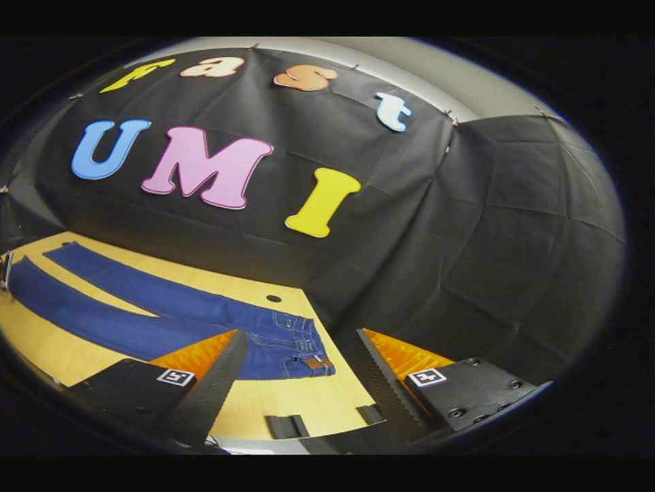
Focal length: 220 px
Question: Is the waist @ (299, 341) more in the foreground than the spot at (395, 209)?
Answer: Yes.

